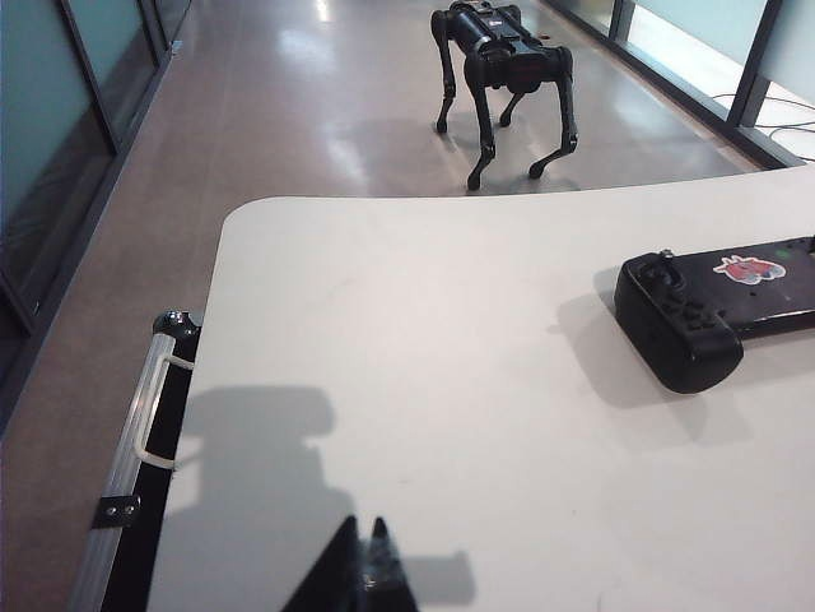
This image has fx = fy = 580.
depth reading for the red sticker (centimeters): 42.4
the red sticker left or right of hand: right
